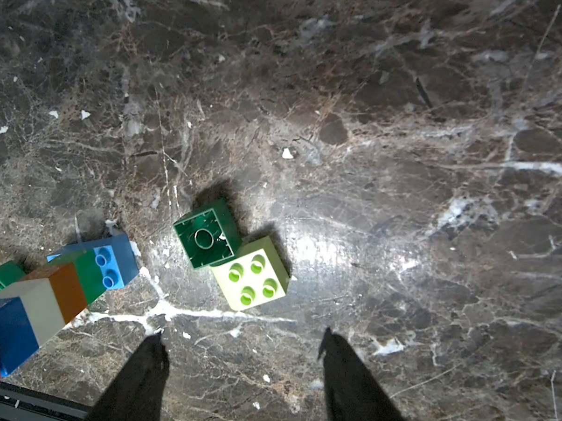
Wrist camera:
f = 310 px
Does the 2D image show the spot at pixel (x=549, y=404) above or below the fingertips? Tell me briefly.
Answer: The spot at pixel (x=549, y=404) appears below the fingertips in the 2D image.
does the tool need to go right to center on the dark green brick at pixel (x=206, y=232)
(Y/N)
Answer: N
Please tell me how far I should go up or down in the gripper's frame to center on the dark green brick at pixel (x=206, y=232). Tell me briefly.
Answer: The gripper should go 3.9 cm down.
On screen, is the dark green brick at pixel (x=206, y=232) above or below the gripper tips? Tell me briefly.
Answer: In the image, the dark green brick at pixel (x=206, y=232) is above the gripper tips.
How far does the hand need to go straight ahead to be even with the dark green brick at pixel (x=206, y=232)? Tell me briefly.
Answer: About 10.3 cm along the axis.
